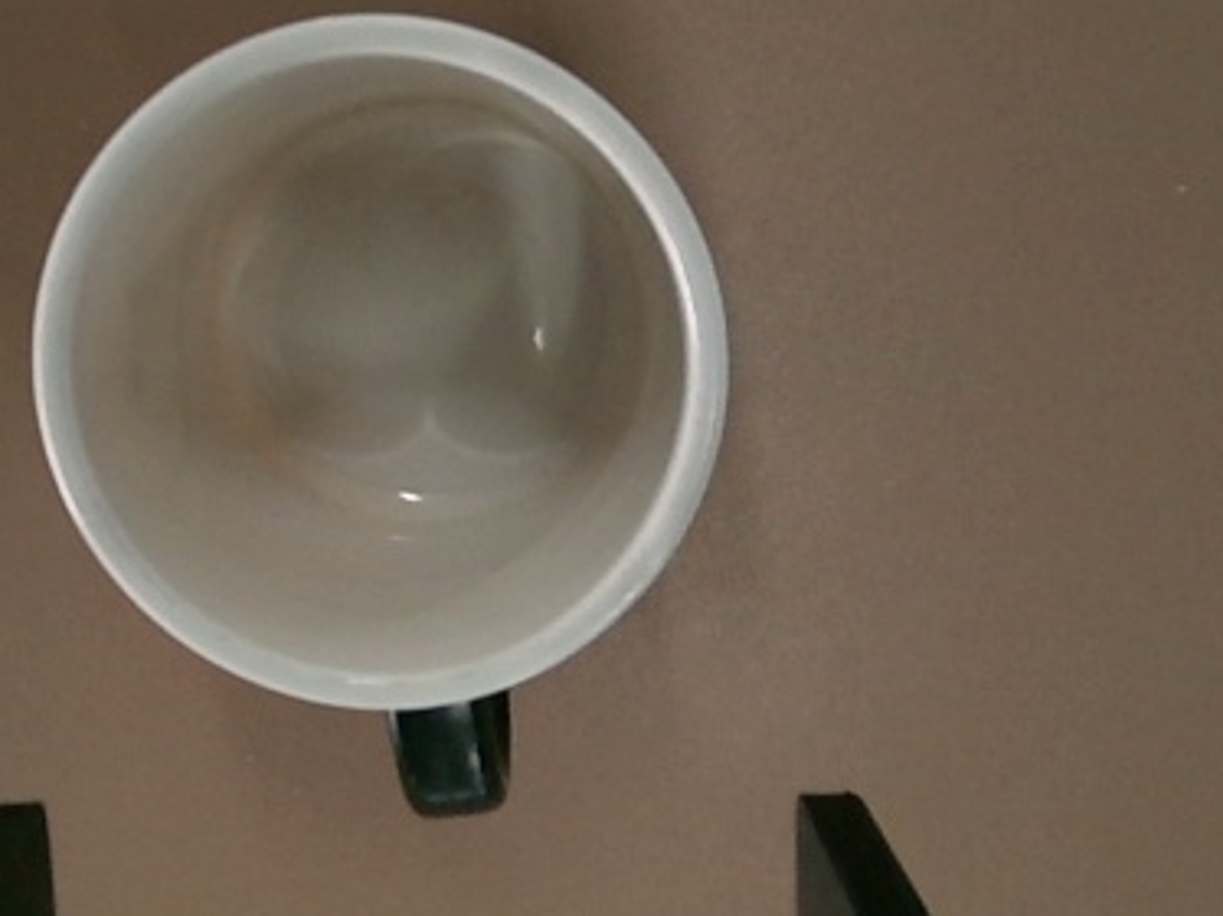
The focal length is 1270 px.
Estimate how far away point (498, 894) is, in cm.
27.0
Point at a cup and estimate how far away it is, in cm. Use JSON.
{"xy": [384, 341], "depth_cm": 25.6}
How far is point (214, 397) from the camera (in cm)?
25.1
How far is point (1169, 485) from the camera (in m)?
0.257
